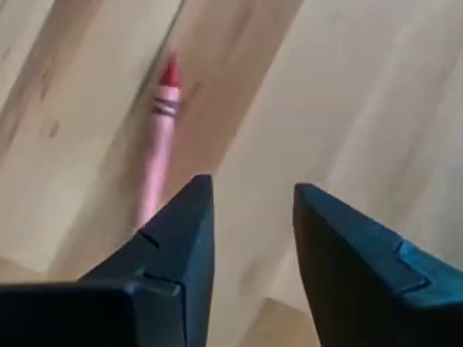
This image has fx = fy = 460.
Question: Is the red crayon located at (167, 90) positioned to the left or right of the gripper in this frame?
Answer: For the red crayon located at (167, 90), it's left.

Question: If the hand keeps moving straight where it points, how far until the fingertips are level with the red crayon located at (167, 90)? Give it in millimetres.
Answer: Approximately 86 millimetres.

